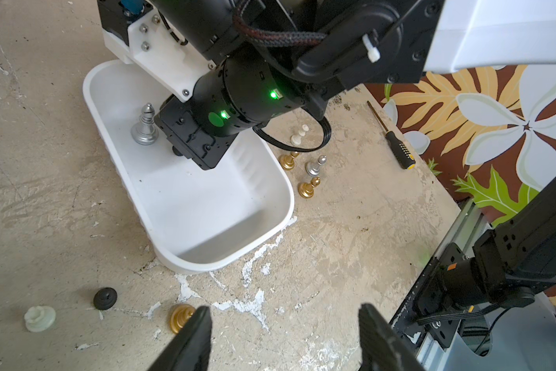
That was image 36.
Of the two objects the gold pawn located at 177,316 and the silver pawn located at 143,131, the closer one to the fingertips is the gold pawn.
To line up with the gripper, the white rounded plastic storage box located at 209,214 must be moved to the right in this image.
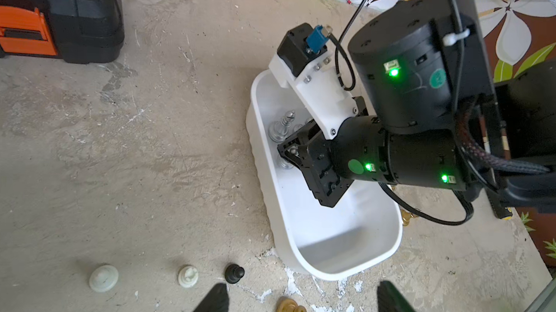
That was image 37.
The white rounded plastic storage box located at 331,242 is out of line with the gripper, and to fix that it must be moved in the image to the left.
